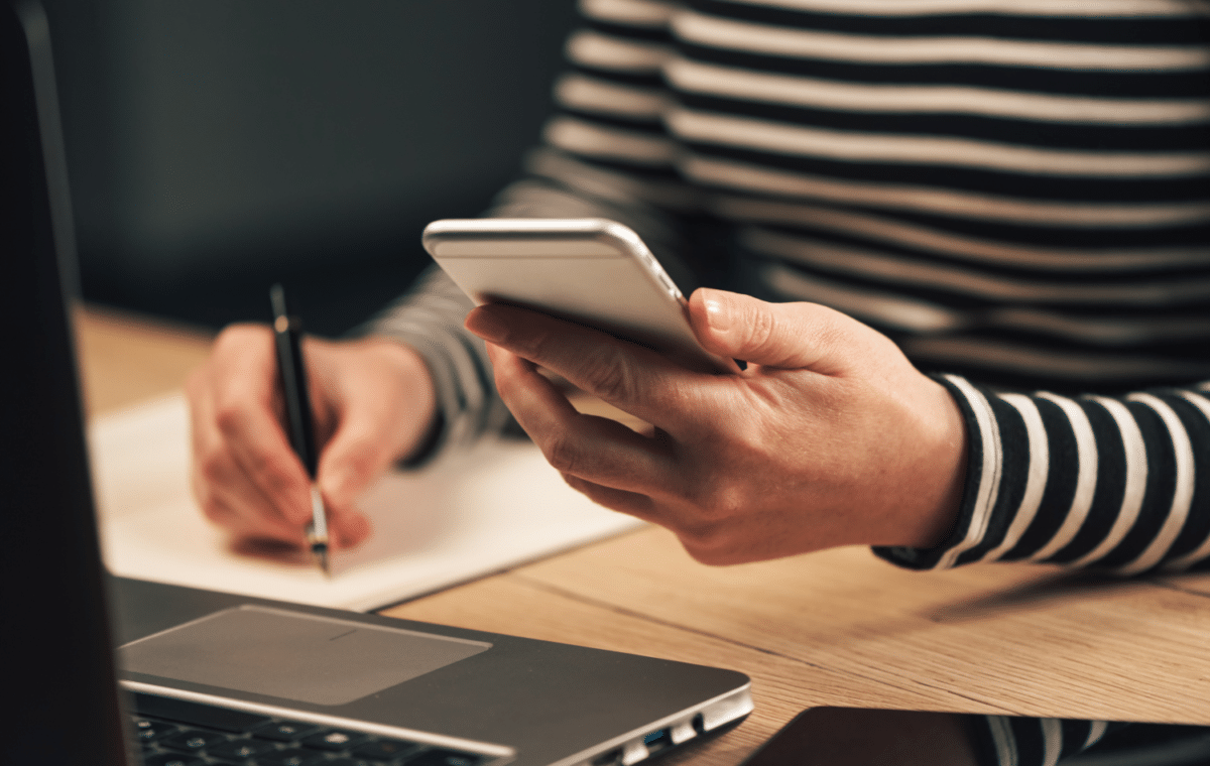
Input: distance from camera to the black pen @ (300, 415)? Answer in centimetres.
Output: 80.6
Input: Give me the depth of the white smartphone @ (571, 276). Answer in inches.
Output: 21.4
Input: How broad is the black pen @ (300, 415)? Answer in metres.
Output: 0.011
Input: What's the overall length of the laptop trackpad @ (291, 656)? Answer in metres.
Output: 0.128
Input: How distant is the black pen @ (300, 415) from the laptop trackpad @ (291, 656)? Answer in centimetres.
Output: 21.5
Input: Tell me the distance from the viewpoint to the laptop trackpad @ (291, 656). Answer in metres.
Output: 0.608
